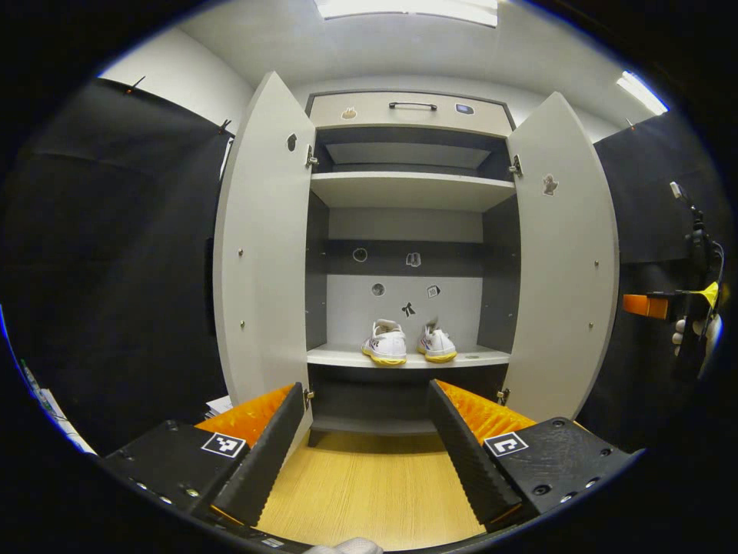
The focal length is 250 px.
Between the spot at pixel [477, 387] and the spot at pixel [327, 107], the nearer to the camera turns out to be the spot at pixel [327, 107].
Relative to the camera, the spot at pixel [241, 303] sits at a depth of 267 mm.
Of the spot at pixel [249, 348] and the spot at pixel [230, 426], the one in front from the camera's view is the spot at pixel [230, 426].
